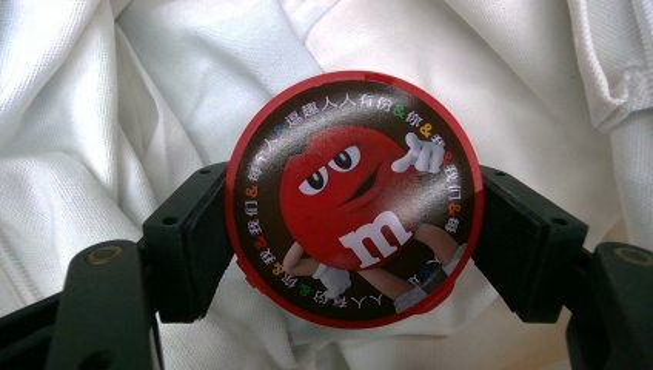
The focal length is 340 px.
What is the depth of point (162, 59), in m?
0.163
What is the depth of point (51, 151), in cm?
12.0
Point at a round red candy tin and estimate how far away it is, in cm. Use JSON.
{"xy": [354, 191], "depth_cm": 8.3}
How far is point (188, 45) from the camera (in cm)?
16.1
